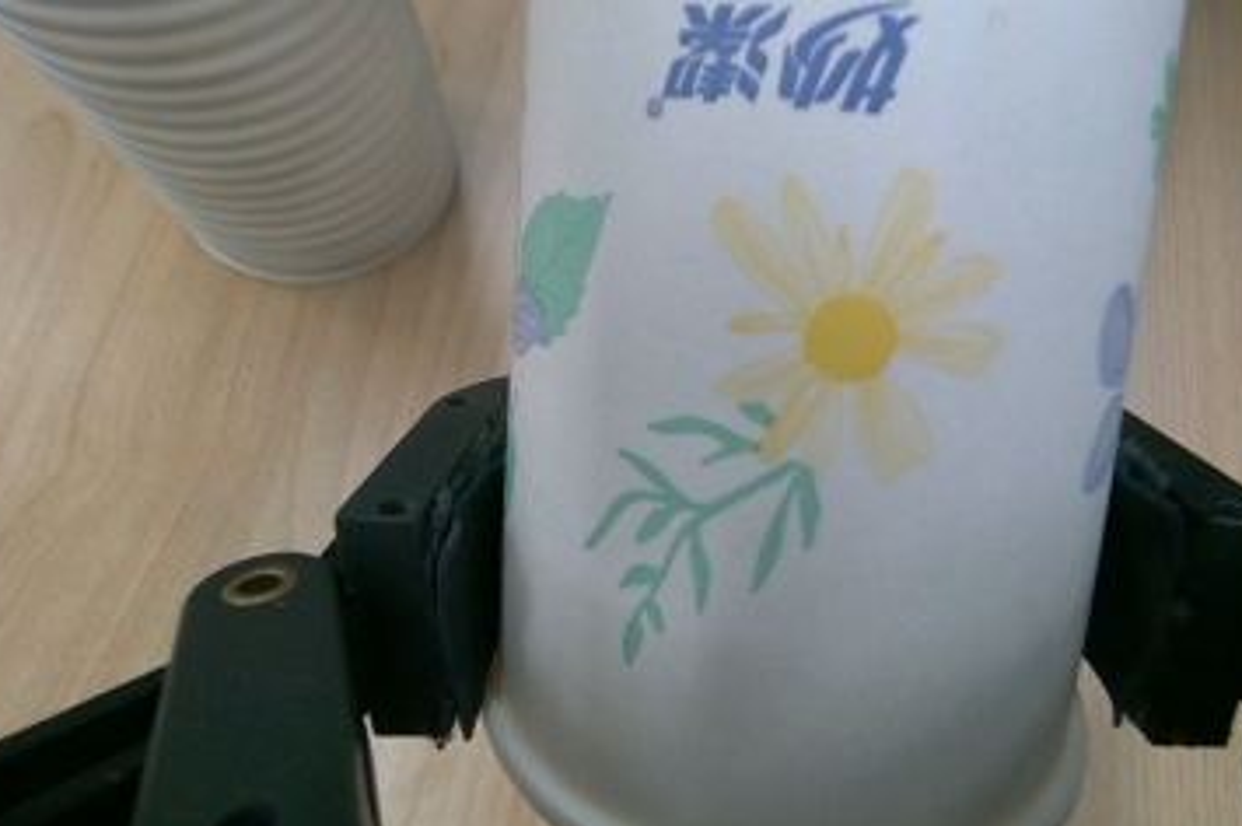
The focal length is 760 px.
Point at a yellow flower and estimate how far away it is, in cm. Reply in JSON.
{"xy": [865, 302], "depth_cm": 5.8}
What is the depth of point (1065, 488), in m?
0.07
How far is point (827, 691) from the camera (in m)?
0.06
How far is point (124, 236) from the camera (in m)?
0.19
